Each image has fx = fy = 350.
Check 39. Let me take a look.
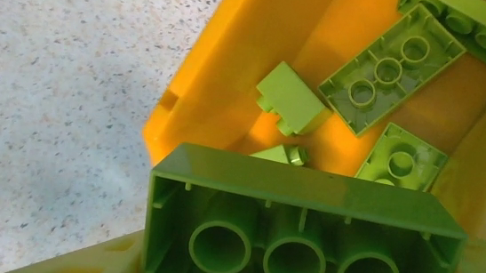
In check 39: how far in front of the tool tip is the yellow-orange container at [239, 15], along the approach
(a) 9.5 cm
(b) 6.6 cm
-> (b)
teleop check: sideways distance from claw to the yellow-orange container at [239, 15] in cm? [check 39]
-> left: 1.9 cm
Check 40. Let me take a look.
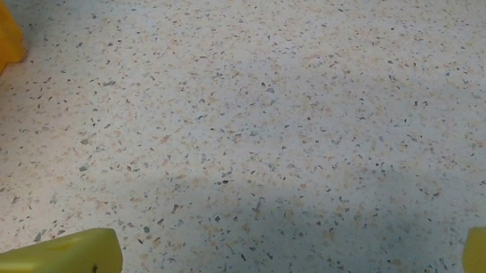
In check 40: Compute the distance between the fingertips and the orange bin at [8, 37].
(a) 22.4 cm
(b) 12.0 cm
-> (a)
